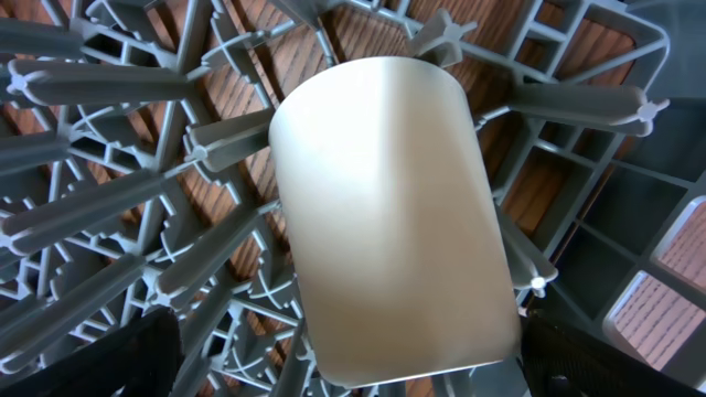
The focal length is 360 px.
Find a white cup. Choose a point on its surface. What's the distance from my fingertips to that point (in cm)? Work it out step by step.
Where the fingertips would meet: at (349, 328), depth: about 9.5 cm
White cup: at (386, 210), depth: about 9.1 cm
Ahead = object depth - fingertip depth = 9.1 - 9.5 = -0.4 cm
Right of the fingertips: about 0.9 cm
Down from the fingertips: about -3.2 cm
Total distance = sqrt(ahead^2 + right^2 + down^2) = sqrt((-0.4)^2 + 0.9^2 + (-3.2)^2) = 3.3 cm
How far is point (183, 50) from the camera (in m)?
0.167
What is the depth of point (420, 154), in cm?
9.6
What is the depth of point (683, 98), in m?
0.147
